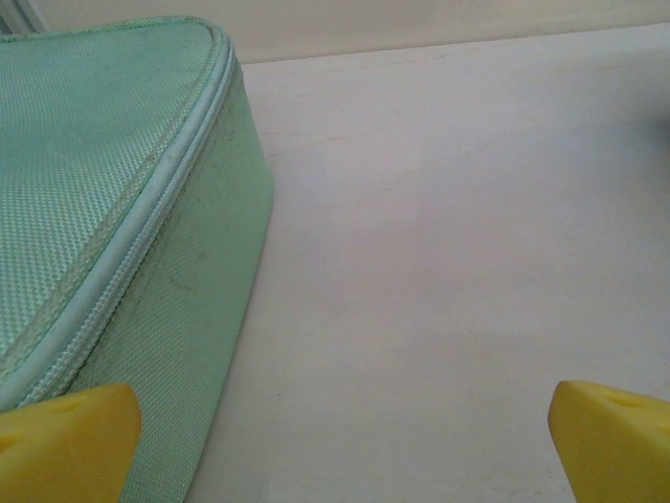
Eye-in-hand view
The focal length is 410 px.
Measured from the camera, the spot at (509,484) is 13.7 cm away.
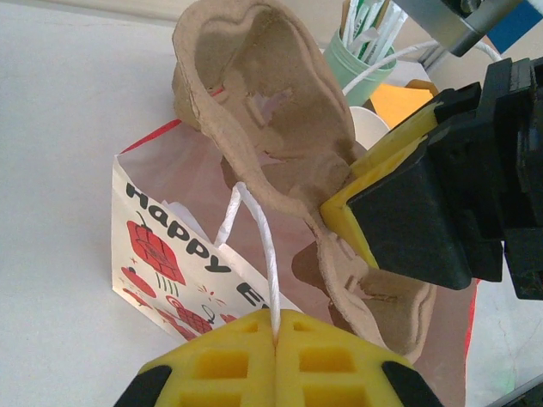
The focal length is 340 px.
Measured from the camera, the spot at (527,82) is 11.8 cm away.
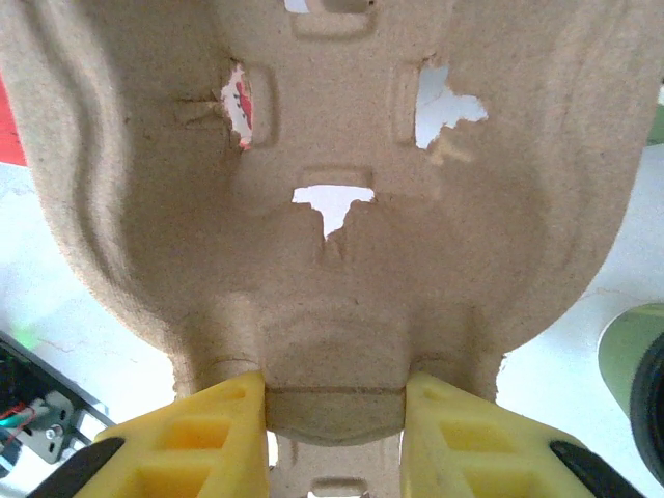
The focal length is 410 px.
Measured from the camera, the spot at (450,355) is 9.1 cm away.
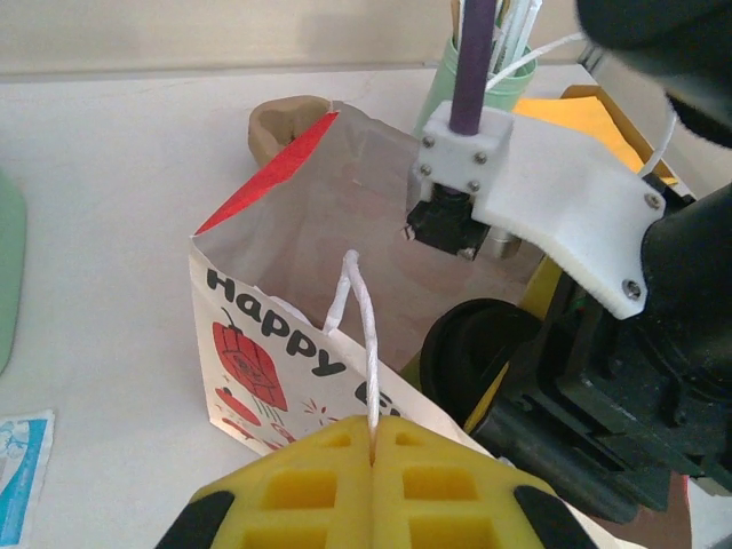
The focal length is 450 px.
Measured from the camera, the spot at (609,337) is 12.3 cm away.
